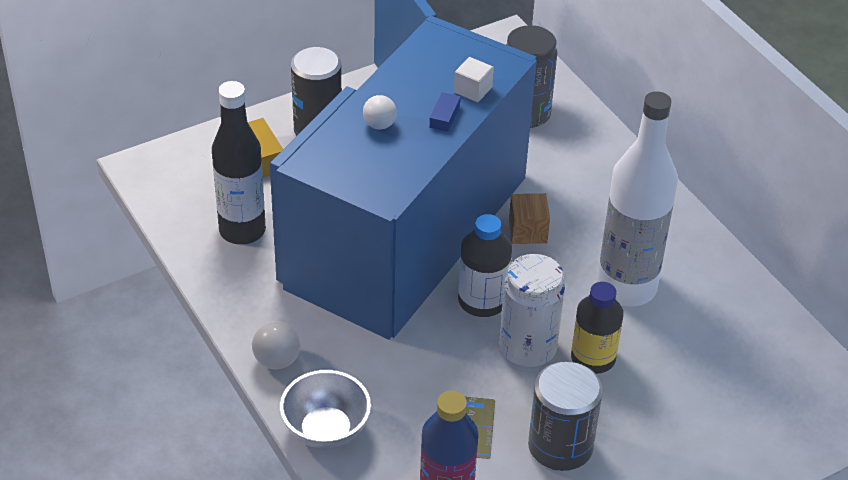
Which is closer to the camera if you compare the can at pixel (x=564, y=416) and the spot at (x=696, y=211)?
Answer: The can at pixel (x=564, y=416).
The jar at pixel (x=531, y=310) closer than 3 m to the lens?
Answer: Yes.
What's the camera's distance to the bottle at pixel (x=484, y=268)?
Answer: 1.9 m.
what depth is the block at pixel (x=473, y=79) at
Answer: 1.9 m.
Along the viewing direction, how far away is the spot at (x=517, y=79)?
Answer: 2.0 m.
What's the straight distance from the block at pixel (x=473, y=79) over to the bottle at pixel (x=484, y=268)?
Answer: 0.2 m.
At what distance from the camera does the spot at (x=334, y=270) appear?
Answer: 1.9 m.
